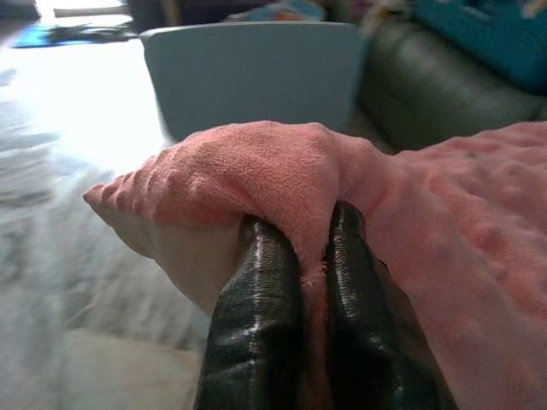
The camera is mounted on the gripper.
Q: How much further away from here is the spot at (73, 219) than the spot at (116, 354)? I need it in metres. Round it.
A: about 0.27 m
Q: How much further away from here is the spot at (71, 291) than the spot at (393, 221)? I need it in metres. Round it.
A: about 0.86 m
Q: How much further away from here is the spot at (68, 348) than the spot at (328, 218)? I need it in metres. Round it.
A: about 0.80 m
